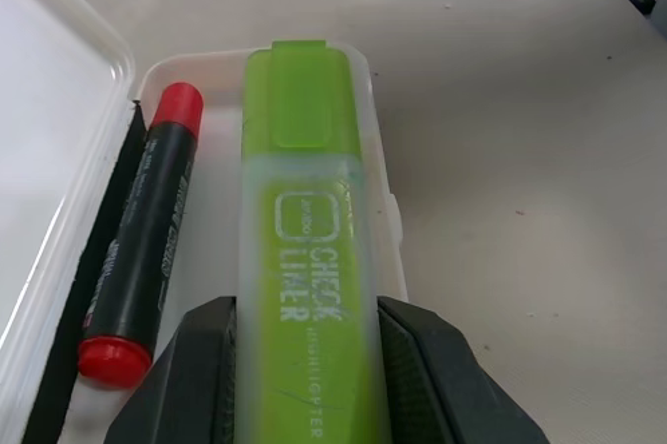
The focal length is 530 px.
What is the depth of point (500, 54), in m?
0.223
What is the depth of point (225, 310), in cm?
8.8
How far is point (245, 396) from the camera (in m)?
0.081
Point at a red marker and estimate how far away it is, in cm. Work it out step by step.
Position in the image: (142, 266)
Edges: (118, 230), (175, 242)
Size in the image = √((175 - 118)² + (242 - 230)²) = 58 px
Actual size ≈ 1.6 cm
Depth = focal length · actual size / size in the image = 530 · 1.6 / 58 = 14.6 cm
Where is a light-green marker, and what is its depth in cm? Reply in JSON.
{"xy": [316, 347], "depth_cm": 8.2}
